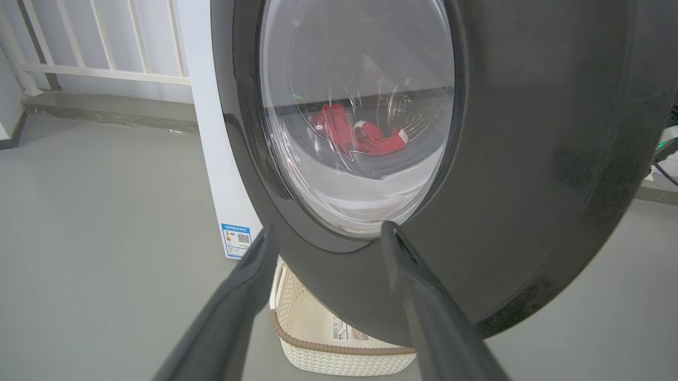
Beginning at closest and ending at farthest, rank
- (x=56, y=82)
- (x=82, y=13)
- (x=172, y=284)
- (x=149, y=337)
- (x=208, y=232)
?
(x=149, y=337) → (x=172, y=284) → (x=208, y=232) → (x=82, y=13) → (x=56, y=82)

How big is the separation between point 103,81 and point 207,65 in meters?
1.14

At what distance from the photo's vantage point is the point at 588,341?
0.55 m

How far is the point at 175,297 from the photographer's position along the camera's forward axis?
1.789 ft

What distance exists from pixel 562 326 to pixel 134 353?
893 mm

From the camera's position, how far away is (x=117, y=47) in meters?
0.97

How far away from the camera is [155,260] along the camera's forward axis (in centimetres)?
62.0

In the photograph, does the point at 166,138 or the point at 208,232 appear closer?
the point at 208,232

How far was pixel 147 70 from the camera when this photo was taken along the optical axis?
102.1cm

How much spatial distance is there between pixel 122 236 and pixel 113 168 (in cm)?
38.7

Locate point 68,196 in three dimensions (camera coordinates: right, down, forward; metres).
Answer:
(-0.835, 0.035, 0.760)

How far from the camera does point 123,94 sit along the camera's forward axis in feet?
3.77

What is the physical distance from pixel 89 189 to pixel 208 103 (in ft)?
2.33

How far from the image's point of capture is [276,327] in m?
0.39

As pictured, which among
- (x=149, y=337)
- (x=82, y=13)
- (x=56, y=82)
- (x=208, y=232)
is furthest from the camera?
(x=56, y=82)

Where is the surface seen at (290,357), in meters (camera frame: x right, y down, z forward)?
(-0.077, 0.278, 0.412)

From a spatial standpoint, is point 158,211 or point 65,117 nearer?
point 158,211

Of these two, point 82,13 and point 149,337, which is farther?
point 82,13

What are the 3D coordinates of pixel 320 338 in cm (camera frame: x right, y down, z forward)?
(-3.6, 30.5, 50.9)

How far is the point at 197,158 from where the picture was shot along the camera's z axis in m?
1.02

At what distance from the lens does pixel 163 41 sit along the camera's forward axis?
96.0cm

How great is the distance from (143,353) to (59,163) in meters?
0.89

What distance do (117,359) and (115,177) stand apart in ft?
2.17
